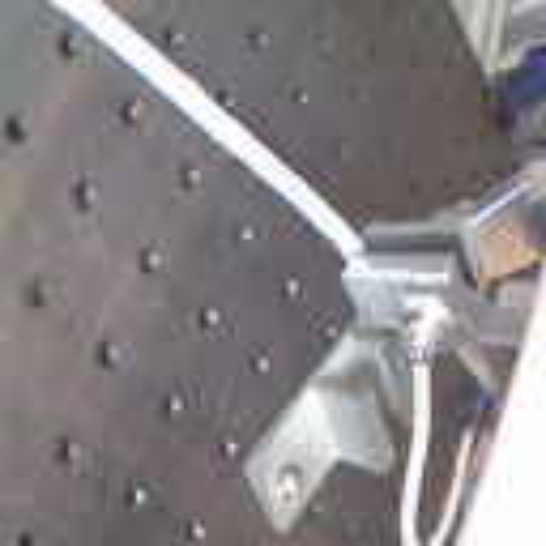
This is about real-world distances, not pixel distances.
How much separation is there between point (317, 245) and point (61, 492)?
0.114 m

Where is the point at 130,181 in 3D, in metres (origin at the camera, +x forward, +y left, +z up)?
(0.130, 0.042, 0.021)

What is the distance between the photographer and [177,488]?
138 millimetres

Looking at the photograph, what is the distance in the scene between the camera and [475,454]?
0.246m

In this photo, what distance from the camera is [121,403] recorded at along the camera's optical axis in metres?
0.128

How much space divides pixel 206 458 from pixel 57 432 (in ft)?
0.166

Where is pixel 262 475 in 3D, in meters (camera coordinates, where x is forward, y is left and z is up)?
(0.155, 0.002, -0.055)

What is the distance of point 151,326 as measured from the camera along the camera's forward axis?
13.4 centimetres

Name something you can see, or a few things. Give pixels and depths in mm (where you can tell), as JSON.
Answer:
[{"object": "clip", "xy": [330, 437], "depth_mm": 174}, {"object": "cable", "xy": [236, 151]}]

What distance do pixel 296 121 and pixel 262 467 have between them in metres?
0.098

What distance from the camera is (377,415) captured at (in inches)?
6.10

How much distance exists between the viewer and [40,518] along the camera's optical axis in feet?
0.366

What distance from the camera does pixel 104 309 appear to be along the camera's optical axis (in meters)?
0.125

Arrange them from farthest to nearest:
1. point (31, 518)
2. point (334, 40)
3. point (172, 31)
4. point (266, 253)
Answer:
point (334, 40)
point (266, 253)
point (172, 31)
point (31, 518)

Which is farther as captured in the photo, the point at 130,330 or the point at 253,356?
the point at 253,356

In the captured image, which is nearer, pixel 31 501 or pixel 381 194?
pixel 31 501

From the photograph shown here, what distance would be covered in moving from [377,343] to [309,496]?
53 mm

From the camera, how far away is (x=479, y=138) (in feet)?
0.879
